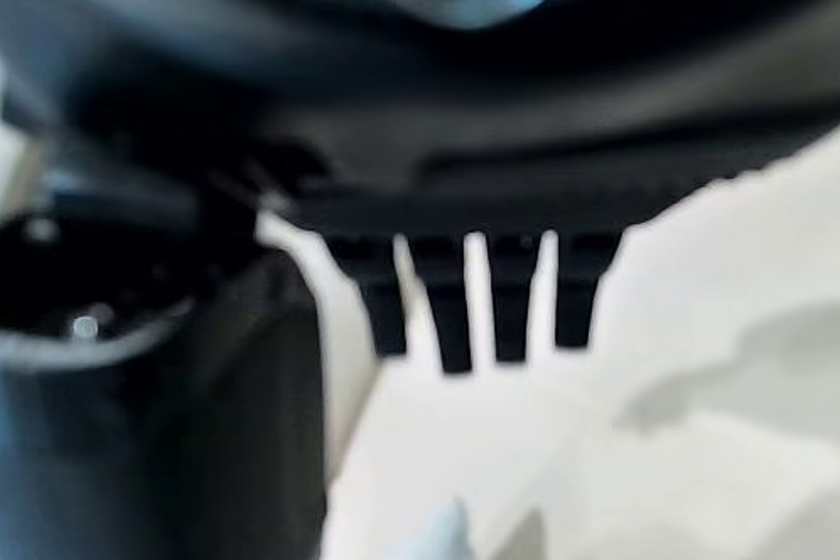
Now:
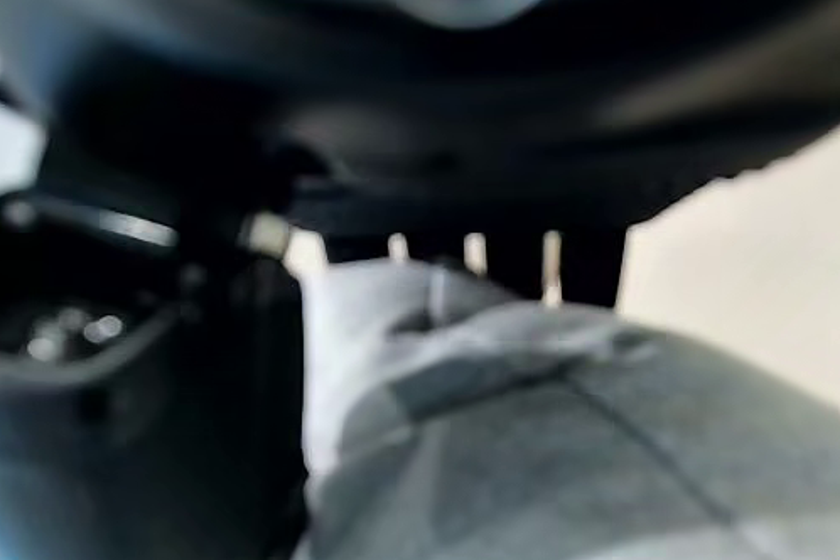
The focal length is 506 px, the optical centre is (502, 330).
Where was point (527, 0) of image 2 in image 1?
moved
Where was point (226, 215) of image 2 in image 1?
on the gripper
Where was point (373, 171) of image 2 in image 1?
on the gripper
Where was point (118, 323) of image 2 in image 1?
moved
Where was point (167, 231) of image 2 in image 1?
moved
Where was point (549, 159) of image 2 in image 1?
on the gripper
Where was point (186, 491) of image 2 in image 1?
on the gripper
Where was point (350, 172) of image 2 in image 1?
on the gripper
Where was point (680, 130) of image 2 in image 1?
on the gripper
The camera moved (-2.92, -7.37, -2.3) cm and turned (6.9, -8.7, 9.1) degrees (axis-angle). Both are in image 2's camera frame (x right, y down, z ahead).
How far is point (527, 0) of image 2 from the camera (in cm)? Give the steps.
Match in image 1: it moved, so can't triangulate
Depth by eye ≈ 4.5 cm
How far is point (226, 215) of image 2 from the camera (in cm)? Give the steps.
Match in image 1: it moves with the camera, so can't triangulate
Depth by eye ≈ 6.1 cm
